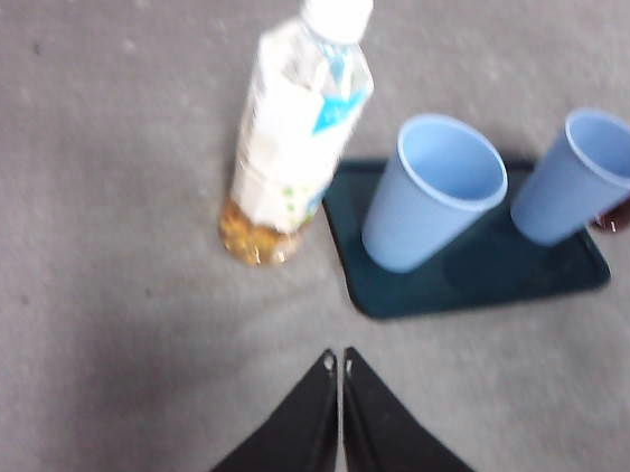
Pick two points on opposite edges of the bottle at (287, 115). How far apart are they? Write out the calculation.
Real size ≈ 5.9 cm
Opposite edges: (247, 106), (351, 130)
Size in pixels = √((351 − 247)² + (130 − 106)²) = 107 px
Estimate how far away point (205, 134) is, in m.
0.437
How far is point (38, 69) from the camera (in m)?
0.420
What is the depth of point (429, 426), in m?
0.357
